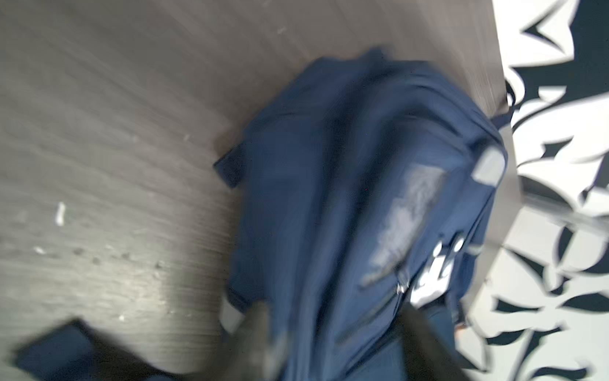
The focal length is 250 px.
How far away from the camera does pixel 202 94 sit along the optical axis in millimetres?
140

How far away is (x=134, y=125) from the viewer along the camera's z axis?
0.424 ft

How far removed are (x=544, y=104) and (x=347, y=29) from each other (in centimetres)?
46.9

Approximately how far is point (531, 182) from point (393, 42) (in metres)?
0.708

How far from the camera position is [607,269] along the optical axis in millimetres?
561

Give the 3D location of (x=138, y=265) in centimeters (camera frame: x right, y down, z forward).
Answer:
(-9.3, 3.9, 15.2)

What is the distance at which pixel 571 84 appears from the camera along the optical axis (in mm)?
344

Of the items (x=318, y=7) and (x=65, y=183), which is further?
(x=318, y=7)

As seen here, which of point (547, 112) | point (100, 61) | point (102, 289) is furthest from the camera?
point (547, 112)

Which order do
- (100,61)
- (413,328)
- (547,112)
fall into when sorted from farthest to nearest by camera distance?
(547,112) > (100,61) > (413,328)

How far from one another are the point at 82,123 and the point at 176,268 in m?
0.089

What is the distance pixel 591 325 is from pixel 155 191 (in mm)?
946

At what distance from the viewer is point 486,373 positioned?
65.4 centimetres

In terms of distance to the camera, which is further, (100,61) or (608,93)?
(608,93)

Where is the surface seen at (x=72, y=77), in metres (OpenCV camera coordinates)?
(-0.097, -0.045, 0.113)

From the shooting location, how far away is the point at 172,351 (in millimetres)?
183

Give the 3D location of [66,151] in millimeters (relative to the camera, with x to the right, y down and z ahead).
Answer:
(-105, -17, 120)

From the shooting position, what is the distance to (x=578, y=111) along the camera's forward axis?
0.373 meters

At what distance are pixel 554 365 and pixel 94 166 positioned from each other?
3.132 feet

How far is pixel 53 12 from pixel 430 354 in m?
0.175

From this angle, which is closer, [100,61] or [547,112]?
[100,61]

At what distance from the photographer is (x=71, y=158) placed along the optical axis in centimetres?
12.2

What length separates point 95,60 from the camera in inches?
4.52
